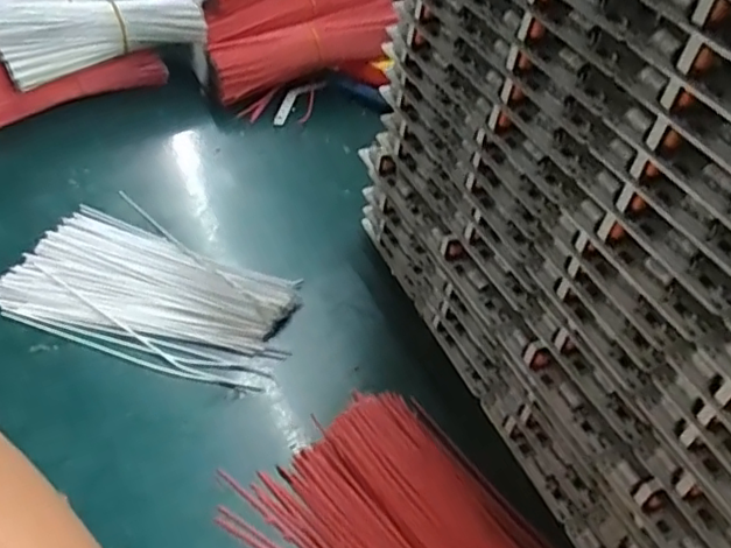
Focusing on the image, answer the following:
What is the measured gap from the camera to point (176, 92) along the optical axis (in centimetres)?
53.6

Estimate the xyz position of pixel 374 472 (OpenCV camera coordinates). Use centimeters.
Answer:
(0.4, 9.4, 34.1)

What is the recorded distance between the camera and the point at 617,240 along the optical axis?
0.265 meters

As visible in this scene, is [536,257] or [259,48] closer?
[536,257]

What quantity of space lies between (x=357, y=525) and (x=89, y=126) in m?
0.354

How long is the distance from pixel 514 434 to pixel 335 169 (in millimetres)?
222

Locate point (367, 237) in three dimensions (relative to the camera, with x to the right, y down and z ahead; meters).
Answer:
(0.001, -0.024, 0.462)

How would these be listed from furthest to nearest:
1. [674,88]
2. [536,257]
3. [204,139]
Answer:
[204,139], [536,257], [674,88]

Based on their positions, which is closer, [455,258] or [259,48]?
[455,258]

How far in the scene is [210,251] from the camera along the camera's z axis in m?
0.437

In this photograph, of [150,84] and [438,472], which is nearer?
[438,472]

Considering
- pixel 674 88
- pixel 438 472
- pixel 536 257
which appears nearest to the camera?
pixel 674 88

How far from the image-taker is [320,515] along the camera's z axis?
0.324 metres

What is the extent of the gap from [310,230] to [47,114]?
0.216 meters

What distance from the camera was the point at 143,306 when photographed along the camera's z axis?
0.402m

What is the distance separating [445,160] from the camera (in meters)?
0.365

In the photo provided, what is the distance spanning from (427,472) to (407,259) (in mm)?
131

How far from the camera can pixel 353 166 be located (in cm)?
49.6

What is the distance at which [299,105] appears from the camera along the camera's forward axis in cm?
53.6

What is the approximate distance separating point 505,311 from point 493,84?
0.109 meters

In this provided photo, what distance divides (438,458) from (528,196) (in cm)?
13.7

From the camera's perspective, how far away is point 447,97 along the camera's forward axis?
34.1 cm

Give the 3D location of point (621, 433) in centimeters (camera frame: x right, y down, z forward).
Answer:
(10.5, 6.5, 29.6)
